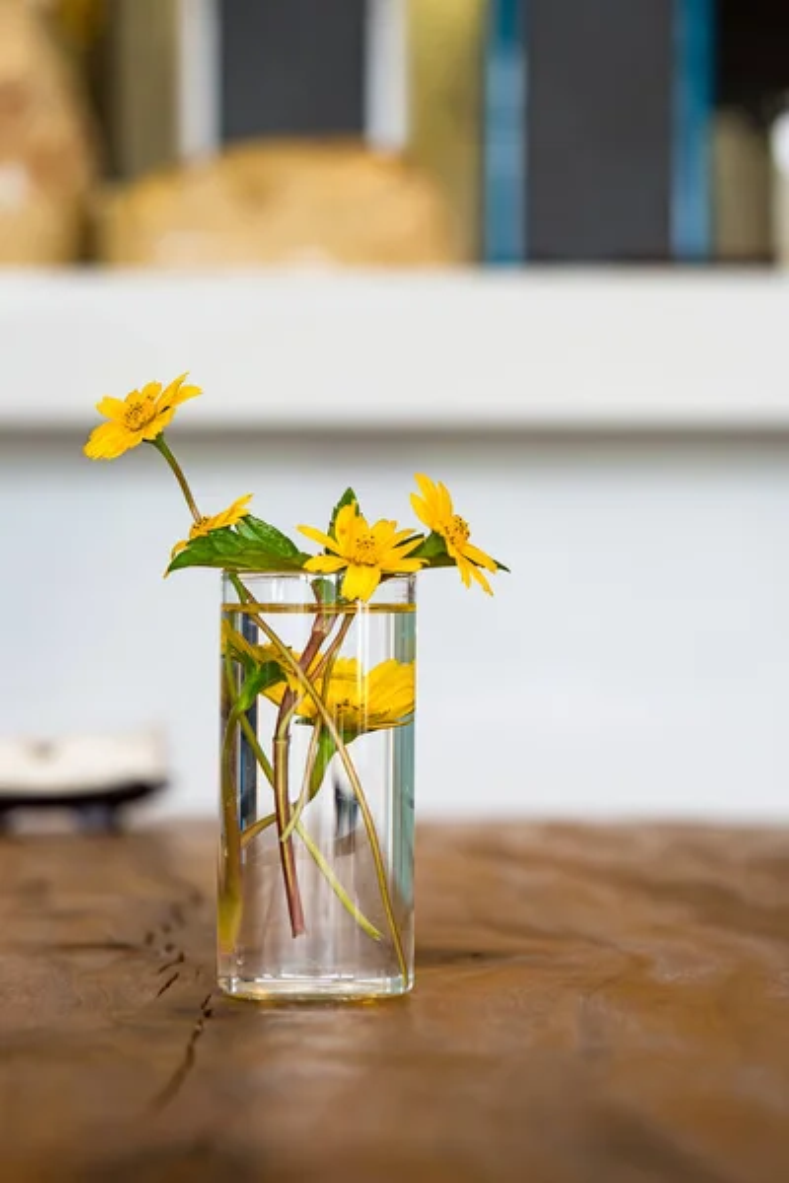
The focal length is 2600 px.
What's the grasp width for the flower stem at [346, 762], in millimetres? Answer in a sentence.
=> The width of the flower stem at [346, 762] is 2 millimeters.
How far does the flower stem at [346, 762] extend at its longest, in millimetres? Answer in a sentence.
=> The span of the flower stem at [346, 762] along its longest direction is 103 millimeters.
Please estimate the real-world length of the yellow flower at [358, 695], taking its longest visible dimension. Report lengths in millimetres. Answer in a sentence.
=> At its longest, the yellow flower at [358, 695] measures roughly 35 millimeters.
